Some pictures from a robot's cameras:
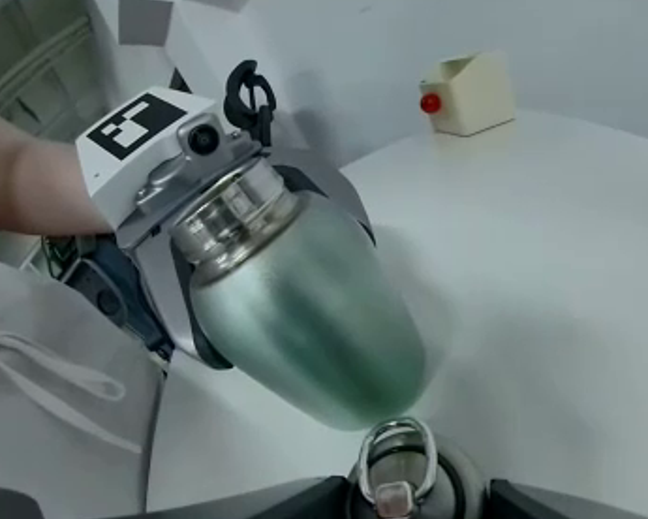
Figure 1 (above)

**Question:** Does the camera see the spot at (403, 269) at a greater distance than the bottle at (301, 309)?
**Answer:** yep

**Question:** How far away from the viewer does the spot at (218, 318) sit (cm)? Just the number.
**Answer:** 9.5

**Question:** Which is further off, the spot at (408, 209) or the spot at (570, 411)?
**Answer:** spot at (408, 209)

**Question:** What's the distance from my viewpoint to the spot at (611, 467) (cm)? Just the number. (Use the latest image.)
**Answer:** 5.0

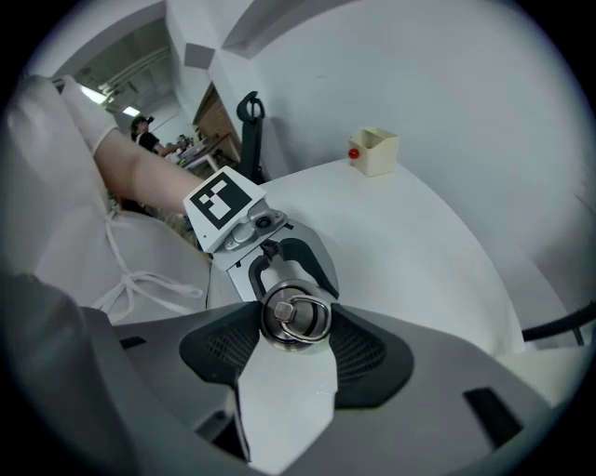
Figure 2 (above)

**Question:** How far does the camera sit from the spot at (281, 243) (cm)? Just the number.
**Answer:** 17.3

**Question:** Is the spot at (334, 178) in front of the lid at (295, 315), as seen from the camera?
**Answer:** nope

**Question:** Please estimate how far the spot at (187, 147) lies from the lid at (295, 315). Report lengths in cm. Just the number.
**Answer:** 458.4

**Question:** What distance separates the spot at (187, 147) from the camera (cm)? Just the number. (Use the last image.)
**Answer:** 272.6

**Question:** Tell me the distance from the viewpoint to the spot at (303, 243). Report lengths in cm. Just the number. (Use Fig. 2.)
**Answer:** 17.1

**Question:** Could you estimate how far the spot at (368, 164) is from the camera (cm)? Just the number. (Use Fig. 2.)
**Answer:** 32.9

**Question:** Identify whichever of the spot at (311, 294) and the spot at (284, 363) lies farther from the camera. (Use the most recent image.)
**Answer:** spot at (284, 363)

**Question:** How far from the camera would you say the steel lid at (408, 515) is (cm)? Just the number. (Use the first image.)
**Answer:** 5.8

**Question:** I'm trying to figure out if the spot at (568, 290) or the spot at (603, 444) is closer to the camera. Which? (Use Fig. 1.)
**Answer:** spot at (603, 444)

